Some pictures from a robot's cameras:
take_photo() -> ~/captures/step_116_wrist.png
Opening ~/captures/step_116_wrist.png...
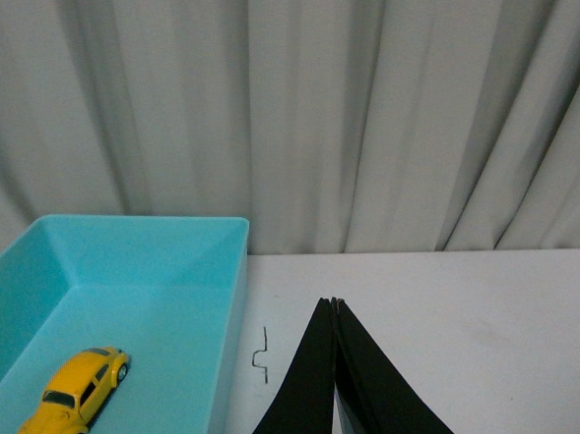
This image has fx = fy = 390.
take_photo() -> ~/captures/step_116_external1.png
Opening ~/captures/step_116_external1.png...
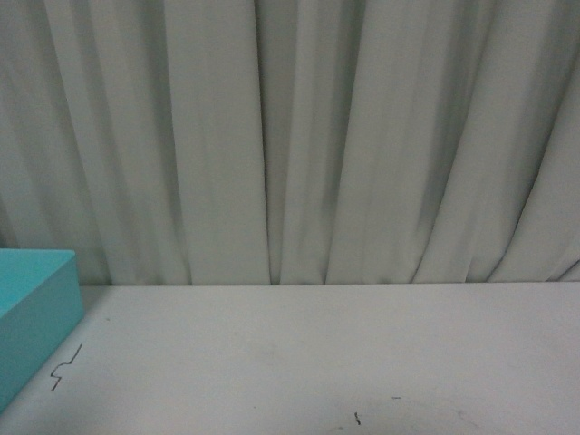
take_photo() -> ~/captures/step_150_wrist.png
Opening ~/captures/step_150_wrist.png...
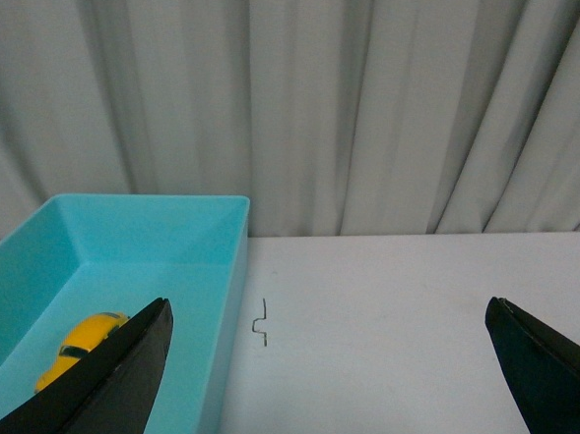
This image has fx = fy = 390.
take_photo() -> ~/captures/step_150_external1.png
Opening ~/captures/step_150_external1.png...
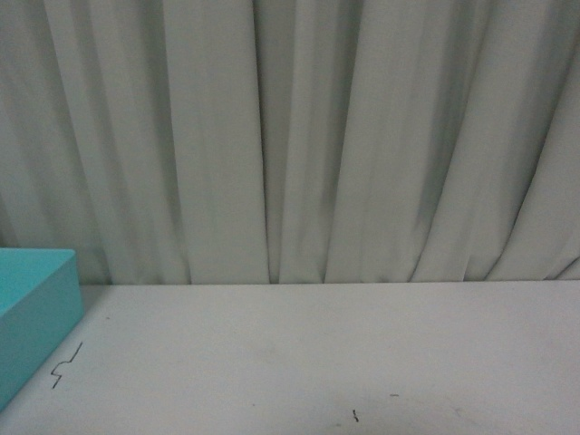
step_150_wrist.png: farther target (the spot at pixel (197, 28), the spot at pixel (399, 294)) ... The spot at pixel (399, 294)
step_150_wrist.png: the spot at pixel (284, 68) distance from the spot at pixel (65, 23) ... 22.6cm
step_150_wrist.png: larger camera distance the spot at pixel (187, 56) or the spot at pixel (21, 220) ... The spot at pixel (21, 220)
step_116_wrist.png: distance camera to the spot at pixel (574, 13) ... 37.1cm
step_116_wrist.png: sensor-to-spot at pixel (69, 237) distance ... 45.1cm
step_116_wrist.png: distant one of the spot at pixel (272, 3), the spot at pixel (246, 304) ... The spot at pixel (246, 304)
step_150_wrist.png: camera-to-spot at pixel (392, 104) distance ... 45.1cm
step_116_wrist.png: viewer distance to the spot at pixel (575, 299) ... 48.2cm
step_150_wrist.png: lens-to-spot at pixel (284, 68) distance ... 42.8cm
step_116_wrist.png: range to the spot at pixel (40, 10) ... 35.0cm
